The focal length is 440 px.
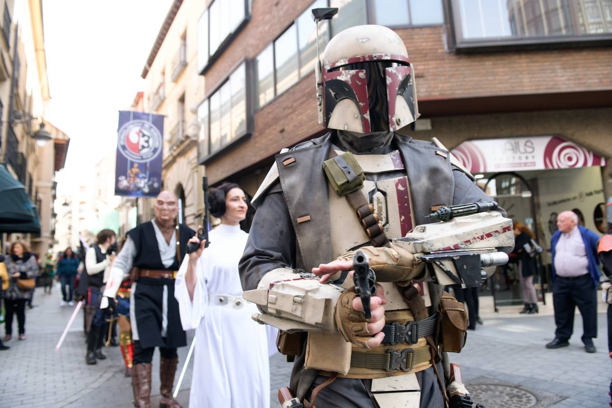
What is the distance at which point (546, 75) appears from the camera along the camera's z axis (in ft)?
28.0

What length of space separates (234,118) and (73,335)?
26.2 feet

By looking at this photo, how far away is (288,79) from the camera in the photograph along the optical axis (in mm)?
11539

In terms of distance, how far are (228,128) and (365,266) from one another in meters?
14.2

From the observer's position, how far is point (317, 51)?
2.05 meters

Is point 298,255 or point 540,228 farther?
point 540,228

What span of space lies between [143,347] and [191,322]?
0.87 m

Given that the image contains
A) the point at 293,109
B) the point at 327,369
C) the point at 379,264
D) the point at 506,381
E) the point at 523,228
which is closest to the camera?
the point at 379,264

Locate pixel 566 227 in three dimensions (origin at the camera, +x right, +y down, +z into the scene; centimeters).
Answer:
(384, 34, 647)

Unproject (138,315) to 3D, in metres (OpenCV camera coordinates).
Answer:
(-1.65, 1.10, 4.33)

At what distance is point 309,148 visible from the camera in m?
1.82

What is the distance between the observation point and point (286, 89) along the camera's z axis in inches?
448

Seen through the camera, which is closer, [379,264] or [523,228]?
[379,264]

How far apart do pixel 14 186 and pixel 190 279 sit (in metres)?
2.67

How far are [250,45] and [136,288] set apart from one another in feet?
35.8

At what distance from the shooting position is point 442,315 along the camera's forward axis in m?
1.77

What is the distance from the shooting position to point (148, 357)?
14.1ft

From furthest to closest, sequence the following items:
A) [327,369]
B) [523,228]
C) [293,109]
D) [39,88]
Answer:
[39,88] → [293,109] → [523,228] → [327,369]

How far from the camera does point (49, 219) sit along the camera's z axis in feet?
96.8

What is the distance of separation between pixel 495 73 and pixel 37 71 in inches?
1045

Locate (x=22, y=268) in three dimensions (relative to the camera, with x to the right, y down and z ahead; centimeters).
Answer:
(-559, 127, 865)

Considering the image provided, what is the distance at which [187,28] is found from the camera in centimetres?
2019

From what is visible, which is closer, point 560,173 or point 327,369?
point 327,369
